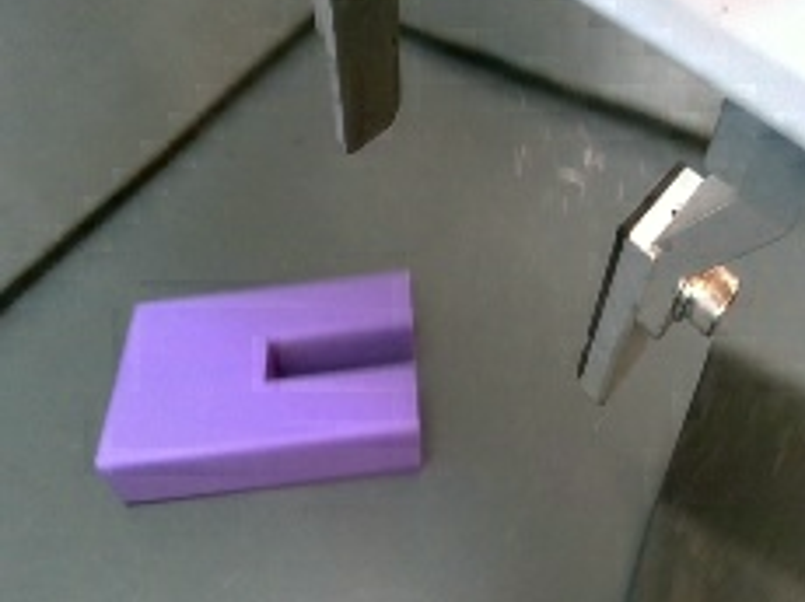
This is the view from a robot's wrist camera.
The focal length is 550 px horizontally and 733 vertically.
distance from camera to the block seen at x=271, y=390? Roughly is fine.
Depth: 7 in.

